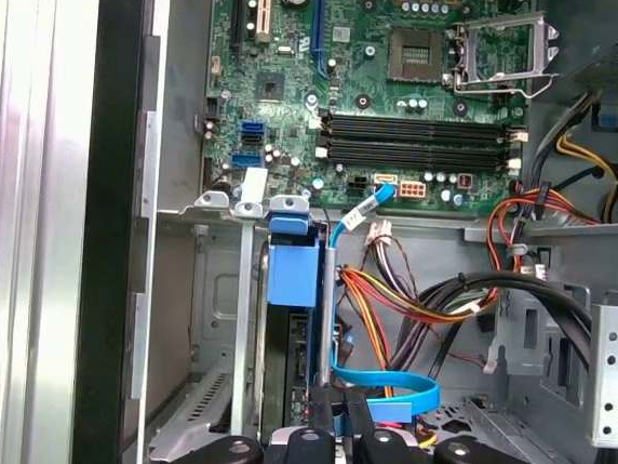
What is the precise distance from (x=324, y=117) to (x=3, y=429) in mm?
367

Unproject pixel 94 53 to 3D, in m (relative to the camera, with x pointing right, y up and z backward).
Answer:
(-0.089, 0.074, -0.177)

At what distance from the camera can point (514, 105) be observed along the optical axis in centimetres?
33.1

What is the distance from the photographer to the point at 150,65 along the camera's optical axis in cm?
18.2

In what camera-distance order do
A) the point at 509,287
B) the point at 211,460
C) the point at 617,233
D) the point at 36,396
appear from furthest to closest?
1. the point at 36,396
2. the point at 509,287
3. the point at 617,233
4. the point at 211,460

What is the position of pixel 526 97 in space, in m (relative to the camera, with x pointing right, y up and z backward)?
(0.161, 0.099, -0.315)

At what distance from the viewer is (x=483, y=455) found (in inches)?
3.93

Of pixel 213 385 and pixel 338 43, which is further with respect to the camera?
pixel 338 43

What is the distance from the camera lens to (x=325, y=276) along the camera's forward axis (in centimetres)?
20.0

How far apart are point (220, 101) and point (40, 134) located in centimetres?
15.8

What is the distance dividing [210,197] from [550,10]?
298 millimetres

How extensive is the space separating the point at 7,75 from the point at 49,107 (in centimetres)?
4.4

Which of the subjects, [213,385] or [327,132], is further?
[327,132]

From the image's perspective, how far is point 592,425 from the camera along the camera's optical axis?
0.599ft

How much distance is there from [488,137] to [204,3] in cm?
23.6

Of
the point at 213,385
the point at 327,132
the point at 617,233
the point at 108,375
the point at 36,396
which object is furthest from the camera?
the point at 36,396

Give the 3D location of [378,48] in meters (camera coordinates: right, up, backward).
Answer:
(0.054, 0.143, -0.335)

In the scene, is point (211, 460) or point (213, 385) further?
point (213, 385)

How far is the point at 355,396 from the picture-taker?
14.9cm

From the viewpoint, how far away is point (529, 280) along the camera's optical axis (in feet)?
0.85

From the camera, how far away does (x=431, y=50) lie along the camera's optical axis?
33.2 centimetres

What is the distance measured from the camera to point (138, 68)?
0.18 metres

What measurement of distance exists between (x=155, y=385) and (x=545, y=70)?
336mm
